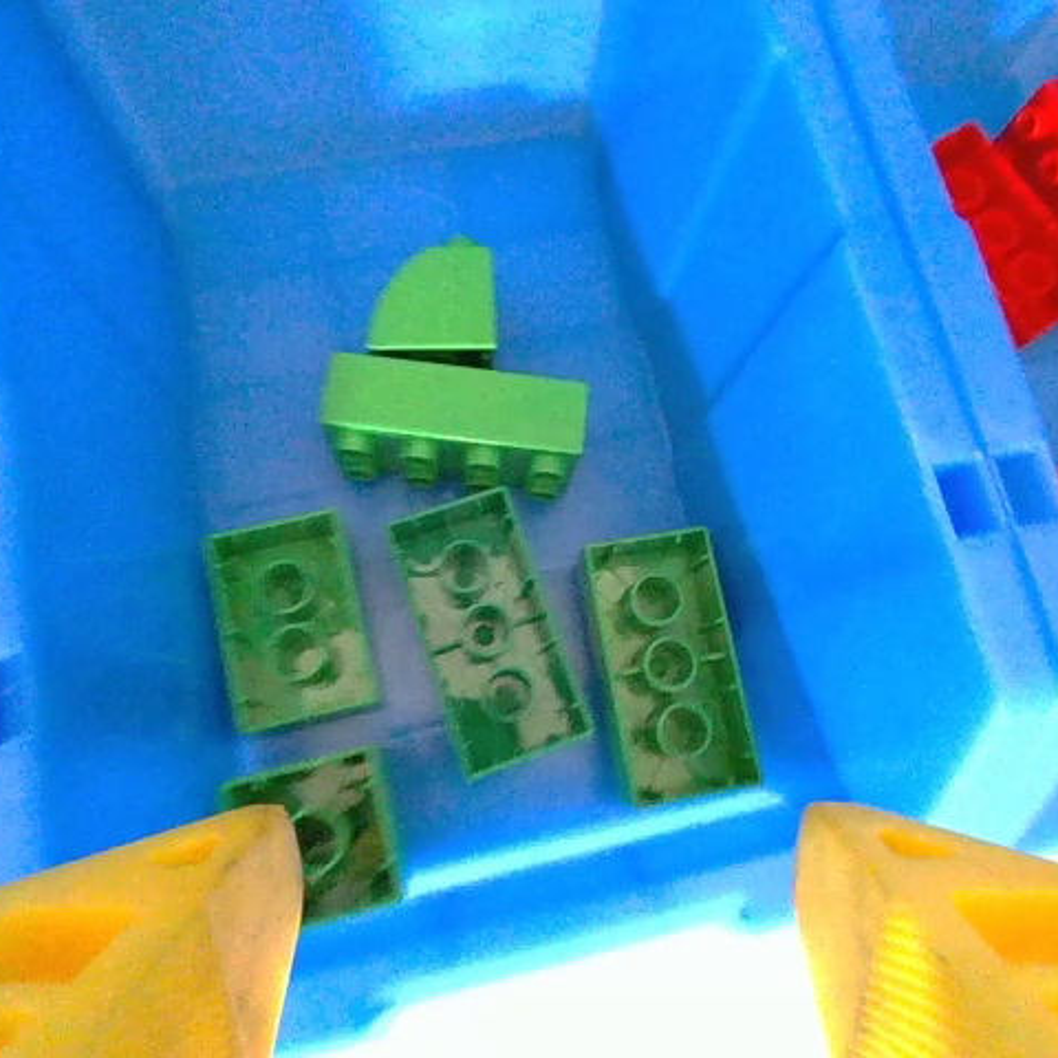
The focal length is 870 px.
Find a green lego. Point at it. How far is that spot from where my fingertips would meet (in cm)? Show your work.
Where the fingertips would meet: at (546, 850), depth ≈ 9.4 cm
Green lego: at (510, 688), depth ≈ 20.8 cm
Forward = object depth - fingertip depth = 20.8 - 9.4 = 11.4 cm
Right of the fingertips ≈ -0.7 cm
Down from the fingertips ≈ 0.4 cm
Distance = √(forward² + right² + down²) = √(11.4² + (-0.7)² + 0.4²) = 11.4 cm
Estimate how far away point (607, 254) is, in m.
0.256
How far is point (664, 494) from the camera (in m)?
0.240
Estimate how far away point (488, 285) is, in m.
0.219
